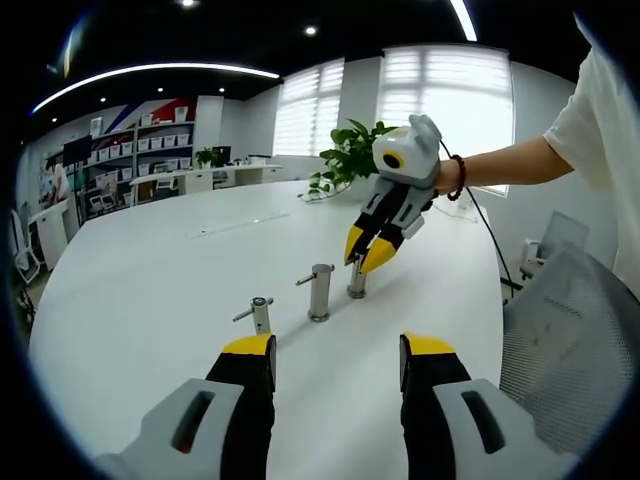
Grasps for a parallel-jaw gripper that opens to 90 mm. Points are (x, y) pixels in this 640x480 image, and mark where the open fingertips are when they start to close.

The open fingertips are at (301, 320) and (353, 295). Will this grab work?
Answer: No

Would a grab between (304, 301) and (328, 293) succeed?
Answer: No

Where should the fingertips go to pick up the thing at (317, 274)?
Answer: [[309, 283], [330, 302]]

